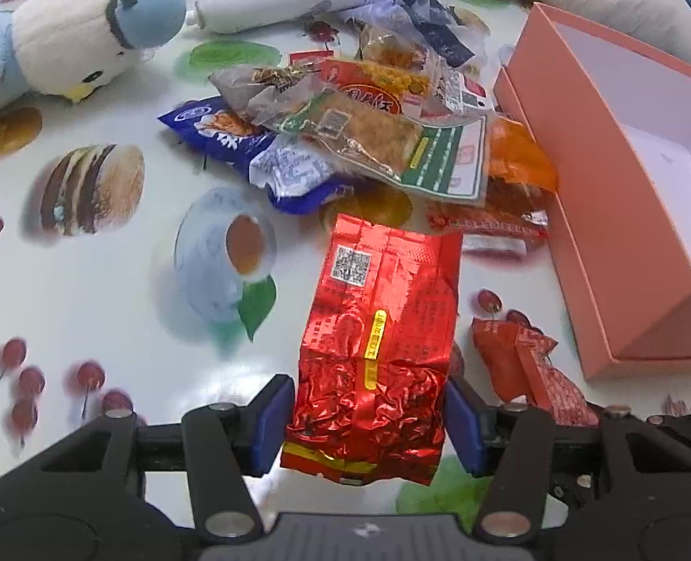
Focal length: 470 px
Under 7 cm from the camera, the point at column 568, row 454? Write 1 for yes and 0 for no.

0

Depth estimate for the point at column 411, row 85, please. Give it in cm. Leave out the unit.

37.4

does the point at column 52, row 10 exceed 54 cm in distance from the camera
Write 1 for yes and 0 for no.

0

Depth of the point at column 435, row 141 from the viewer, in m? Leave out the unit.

0.354

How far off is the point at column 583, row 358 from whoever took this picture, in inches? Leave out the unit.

11.8

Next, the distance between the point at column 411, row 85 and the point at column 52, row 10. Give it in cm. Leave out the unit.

31.6

